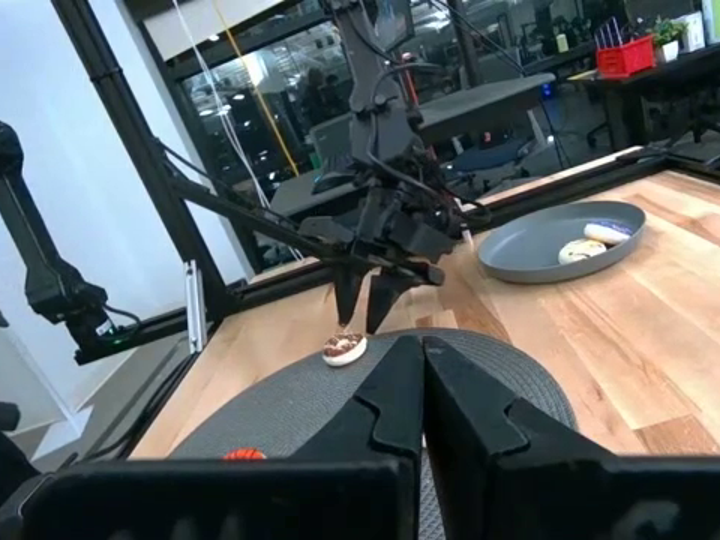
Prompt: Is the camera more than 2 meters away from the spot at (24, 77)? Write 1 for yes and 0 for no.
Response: 1

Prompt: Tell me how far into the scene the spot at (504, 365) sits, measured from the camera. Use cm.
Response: 40.3 centimeters from the camera.

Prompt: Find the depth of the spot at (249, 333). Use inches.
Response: Approximately 27.3 inches.

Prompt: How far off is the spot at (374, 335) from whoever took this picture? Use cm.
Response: It's 54.9 centimeters away.

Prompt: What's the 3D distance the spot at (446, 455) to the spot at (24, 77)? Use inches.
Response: About 137.3 inches.

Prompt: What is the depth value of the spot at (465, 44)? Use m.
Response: Its depth is about 3.247 meters.

